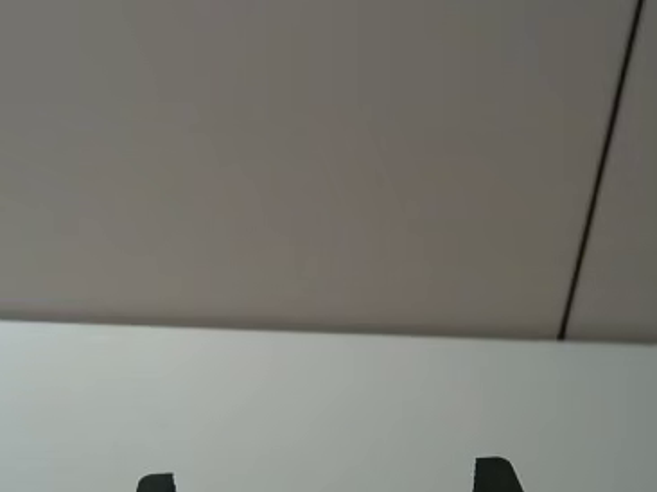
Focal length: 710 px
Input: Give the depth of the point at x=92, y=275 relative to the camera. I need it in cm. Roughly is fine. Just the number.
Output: 48
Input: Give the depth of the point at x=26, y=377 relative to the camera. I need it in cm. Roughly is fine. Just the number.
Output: 42
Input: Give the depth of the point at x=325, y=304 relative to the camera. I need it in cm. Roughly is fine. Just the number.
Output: 47
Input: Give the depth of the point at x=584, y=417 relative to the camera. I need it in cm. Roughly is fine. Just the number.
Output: 41
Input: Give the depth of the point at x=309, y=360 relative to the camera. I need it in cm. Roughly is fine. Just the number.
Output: 45
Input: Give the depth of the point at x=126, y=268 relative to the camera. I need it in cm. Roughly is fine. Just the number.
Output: 47
